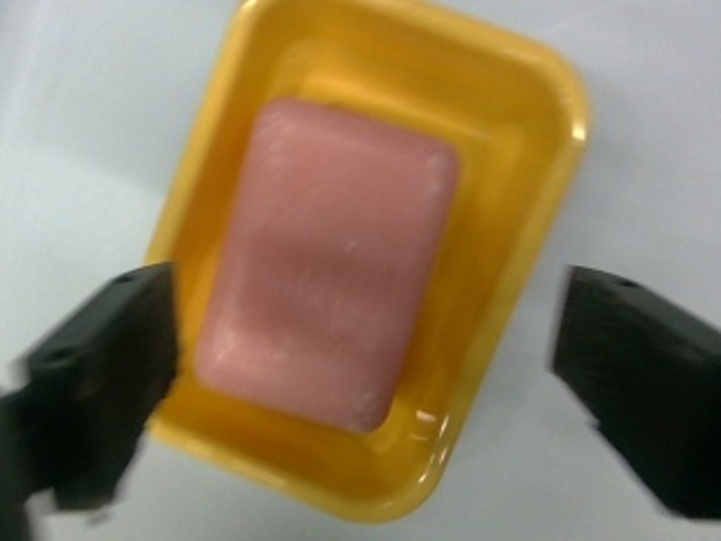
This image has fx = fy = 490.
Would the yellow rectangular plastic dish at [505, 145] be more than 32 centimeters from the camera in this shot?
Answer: nope
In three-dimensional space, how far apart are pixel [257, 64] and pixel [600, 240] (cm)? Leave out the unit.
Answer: 11.7
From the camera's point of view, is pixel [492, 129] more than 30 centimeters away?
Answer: nope
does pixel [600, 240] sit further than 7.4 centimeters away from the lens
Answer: yep
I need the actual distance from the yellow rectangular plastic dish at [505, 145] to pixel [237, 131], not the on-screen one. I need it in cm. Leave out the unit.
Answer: 7.5
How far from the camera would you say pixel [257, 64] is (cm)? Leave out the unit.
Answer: 12.8
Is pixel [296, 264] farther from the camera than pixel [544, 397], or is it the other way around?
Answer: pixel [544, 397]
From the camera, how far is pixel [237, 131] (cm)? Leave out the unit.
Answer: 13.1
